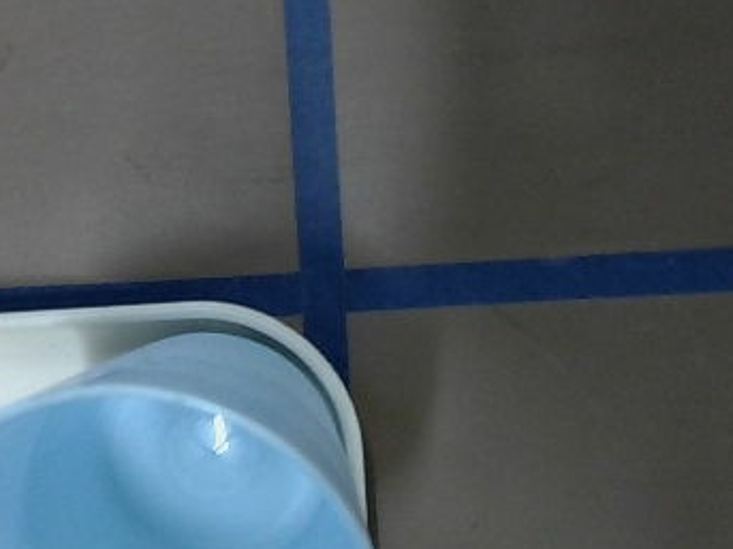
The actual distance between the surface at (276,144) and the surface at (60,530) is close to 9.2 cm.
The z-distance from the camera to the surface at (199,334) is 21.6 cm.
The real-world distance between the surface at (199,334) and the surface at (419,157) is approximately 6.2 cm.
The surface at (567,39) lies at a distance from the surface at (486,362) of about 7.3 cm.
